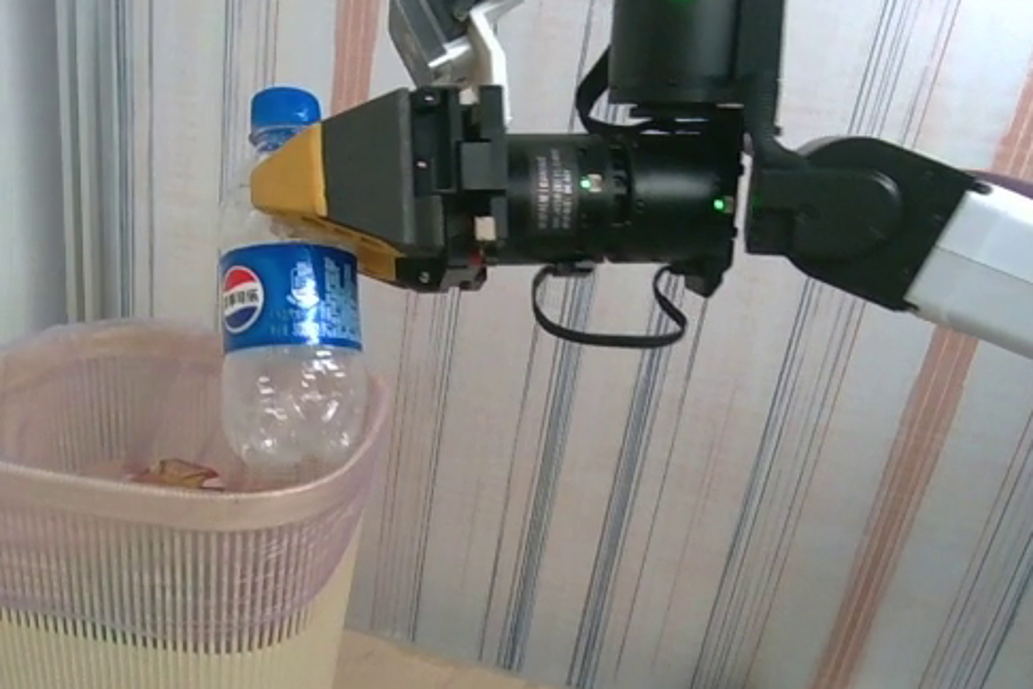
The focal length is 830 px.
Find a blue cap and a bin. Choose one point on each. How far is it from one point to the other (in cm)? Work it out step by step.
Blue cap: pixel (281, 105), depth: about 35.7 cm
Bin: pixel (111, 594), depth: about 41.6 cm
Difference across the image: about 24.4 cm
Depth difference = 41.6 - 35.7 = 5.9 cm
Distance = sqrt(difference across the image^2 + depth difference^2) = sqrt(24.4^2 + 5.9^2) = 25.1 cm
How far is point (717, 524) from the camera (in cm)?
75.0
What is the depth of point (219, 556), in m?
0.409
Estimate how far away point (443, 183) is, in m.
0.317
